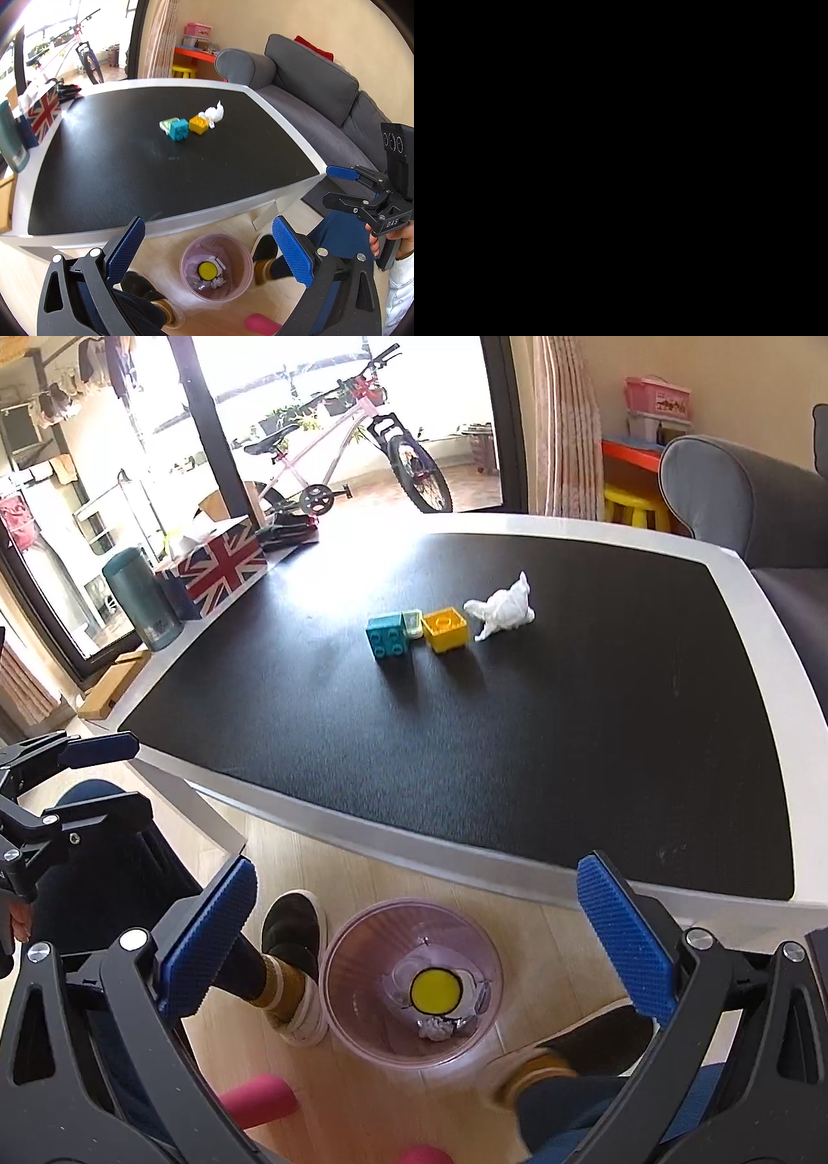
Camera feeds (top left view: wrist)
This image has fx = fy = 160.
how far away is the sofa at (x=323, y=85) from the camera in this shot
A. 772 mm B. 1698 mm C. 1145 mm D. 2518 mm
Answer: A
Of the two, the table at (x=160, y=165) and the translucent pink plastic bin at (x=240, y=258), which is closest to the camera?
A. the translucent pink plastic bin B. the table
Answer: B
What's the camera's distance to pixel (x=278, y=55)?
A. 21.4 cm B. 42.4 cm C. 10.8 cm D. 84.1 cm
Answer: D
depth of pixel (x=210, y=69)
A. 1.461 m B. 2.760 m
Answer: A
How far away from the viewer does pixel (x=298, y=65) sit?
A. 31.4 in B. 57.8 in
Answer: A
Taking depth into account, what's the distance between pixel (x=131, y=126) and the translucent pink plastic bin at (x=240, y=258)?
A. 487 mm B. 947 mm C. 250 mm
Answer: A
